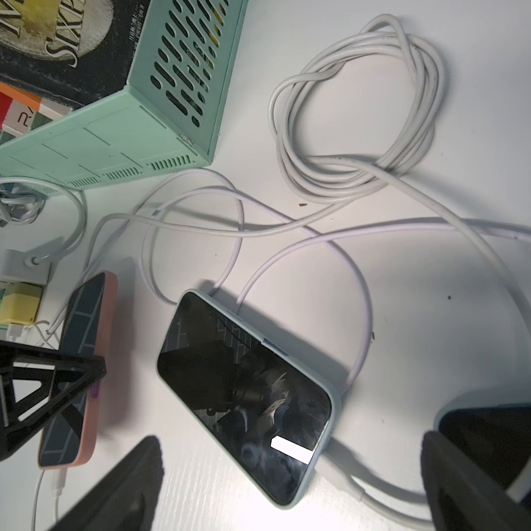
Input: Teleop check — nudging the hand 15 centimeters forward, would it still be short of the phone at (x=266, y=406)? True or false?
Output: false
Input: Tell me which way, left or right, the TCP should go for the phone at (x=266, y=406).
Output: left
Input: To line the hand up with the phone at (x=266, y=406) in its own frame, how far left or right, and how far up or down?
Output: left: 1.2 centimeters, down: 6.3 centimeters
